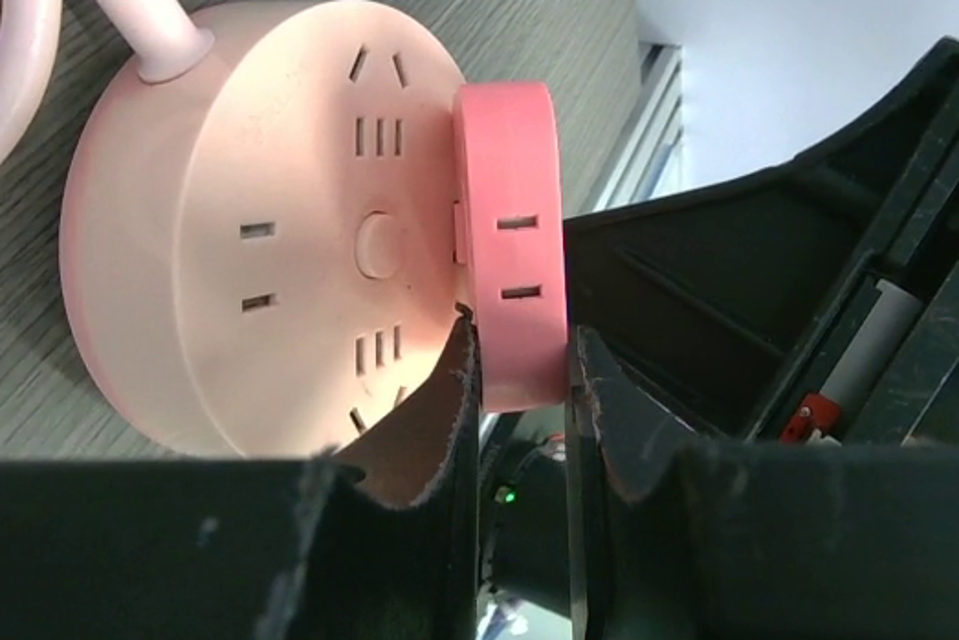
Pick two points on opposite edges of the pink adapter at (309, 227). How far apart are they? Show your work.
Real size ≈ 8.4 cm
Opposite edges: (61, 239), (559, 216)
Apparent size = √((559 - 61)² + (239 - 216)²) = 499 px
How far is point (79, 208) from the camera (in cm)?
11.9
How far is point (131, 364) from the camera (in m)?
0.124
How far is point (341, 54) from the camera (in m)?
0.140
